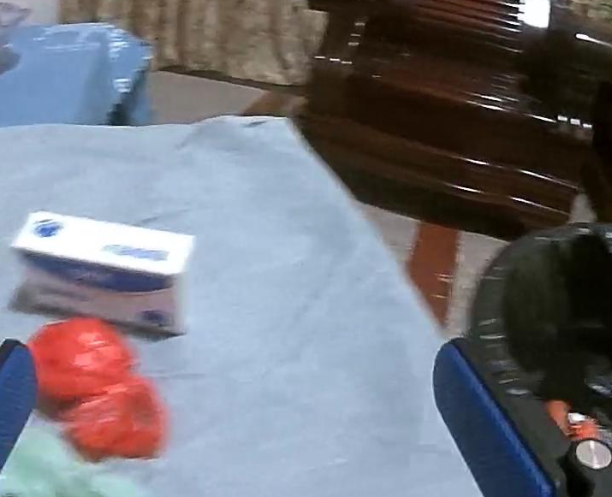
Q1. Guess how far point (29, 54) is from the lens. Report lengths in mm. Digits only.
A1. 766

Q2. Is point (492, 81) nearer than 700 millimeters to the camera or not?
A2. no

Q3. Quick one: depth of point (346, 77)? Report lengths in mm. Digits only.
A3. 1302

